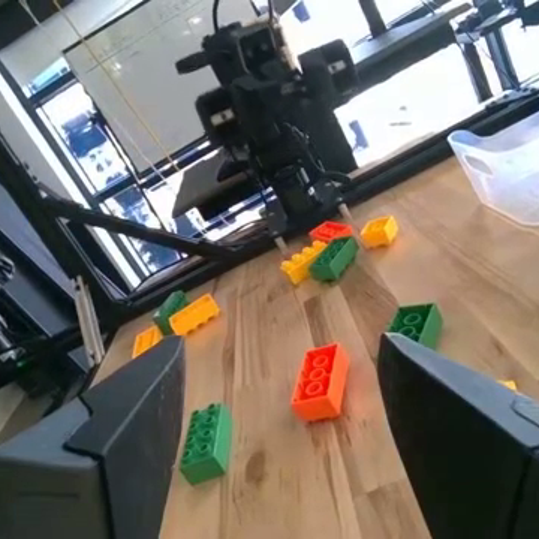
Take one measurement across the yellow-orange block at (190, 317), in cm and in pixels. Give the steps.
True size ≈ 6.3 cm
Edge pixels: (174, 329), (214, 302)
Size in pixels = √((214 - 174)² + (329 - 302)²) = 48 px
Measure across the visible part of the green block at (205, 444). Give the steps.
True size ≈ 6.4 cm
Edge pixels: (202, 480), (210, 405)
Size in pixels = √((210 - 202)² + (480 - 405)²) = 75 px
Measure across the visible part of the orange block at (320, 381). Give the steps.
True size ≈ 3.6 cm
Edge pixels: (299, 378), (344, 386)
Size in pixels = √((344 - 299)² + (386 - 378)²) = 46 px
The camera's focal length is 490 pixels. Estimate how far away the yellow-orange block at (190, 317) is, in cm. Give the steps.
Depth = focal length × true size / size in pixels = 490 × 6.3 / 48 = 64.3 cm
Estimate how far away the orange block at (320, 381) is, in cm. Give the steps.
Depth = focal length × true size / size in pixels = 490 × 3.6 / 46 = 38.3 cm
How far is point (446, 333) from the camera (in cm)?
38.3
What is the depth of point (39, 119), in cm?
341.7
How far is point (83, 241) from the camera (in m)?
0.799
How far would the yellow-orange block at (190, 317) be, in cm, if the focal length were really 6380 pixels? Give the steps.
Depth = focal length × true size / size in pixels = 6380 × 6.3 / 48 = 837.4 cm
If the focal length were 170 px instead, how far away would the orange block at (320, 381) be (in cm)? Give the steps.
Depth = focal length × true size / size in pixels = 170 × 3.6 / 46 = 13.3 cm
